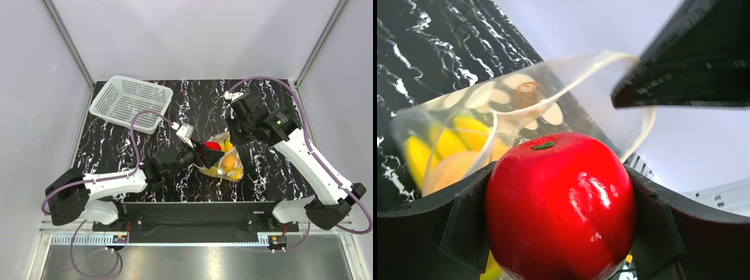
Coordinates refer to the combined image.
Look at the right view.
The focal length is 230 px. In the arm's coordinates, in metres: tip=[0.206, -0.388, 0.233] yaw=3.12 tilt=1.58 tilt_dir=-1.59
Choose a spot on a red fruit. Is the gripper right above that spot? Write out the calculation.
Red fruit: at (560, 204)
Where the gripper would land: (455, 249)
Error right in the image ≈ -0.028 m, ignoring height (the point only appears right of the landing spot because of the viewpoint)
Error up in the image ≈ -0.046 m, ignoring height (the point only appears above the landing spot because of the viewpoint)
Image right, in the arm's axes = (cos(yaw), sin(yaw)) = (cos(3.12), sin(3.12)) = (-1.000, 0.022)
Image up, in the arm's axes = (-sin(yaw), cos(yaw)) = (-0.022, -1.000)
Move = error right * image right + error up * image up = -0.028 * (-1.000, 0.022) + (-0.046) * (-0.022, -1.000) = (0.029, 0.045) m
Target = tip + move = (0.206, -0.388) + (0.029, 0.045) = (0.235, -0.343) m
Distance to move = sqrt(0.029^2 + 0.045^2) = 0.054 m
Lined up (within 0.02 m)? 0.054 >= 0.02, so no
